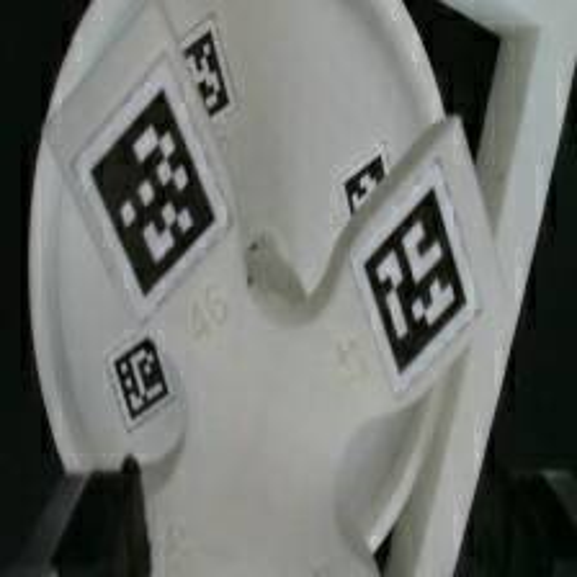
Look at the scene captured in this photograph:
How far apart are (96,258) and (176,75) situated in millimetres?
126

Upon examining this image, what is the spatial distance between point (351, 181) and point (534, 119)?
8.2 cm

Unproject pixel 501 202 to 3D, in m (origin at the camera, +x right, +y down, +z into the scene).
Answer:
(0.097, -0.021, 0.189)

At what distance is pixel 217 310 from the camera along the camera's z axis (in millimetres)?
99

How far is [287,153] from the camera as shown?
0.656ft

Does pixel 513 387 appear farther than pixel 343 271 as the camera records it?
Yes

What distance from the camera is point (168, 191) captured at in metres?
0.10

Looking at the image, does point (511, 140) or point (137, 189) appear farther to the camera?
point (511, 140)

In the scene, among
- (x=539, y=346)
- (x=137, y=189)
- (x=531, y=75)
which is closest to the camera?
(x=137, y=189)

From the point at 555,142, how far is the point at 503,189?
0.95 inches

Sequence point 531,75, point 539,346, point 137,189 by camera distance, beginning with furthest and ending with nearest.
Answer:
point 539,346, point 531,75, point 137,189

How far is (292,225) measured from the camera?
20.5 cm

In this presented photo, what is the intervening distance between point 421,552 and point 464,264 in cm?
13.6

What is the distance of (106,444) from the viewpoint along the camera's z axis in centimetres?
20.5

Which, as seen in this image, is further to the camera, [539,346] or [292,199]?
[539,346]

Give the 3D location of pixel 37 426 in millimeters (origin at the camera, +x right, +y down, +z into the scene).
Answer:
(-130, 41, 207)

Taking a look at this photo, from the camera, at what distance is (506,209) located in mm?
188

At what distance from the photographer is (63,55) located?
18.6 centimetres

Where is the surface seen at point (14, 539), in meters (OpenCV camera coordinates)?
(-0.147, 0.076, 0.214)

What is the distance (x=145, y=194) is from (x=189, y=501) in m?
0.04

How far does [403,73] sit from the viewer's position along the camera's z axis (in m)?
0.20

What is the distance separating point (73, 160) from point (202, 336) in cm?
3.6

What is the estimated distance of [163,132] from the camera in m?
0.09
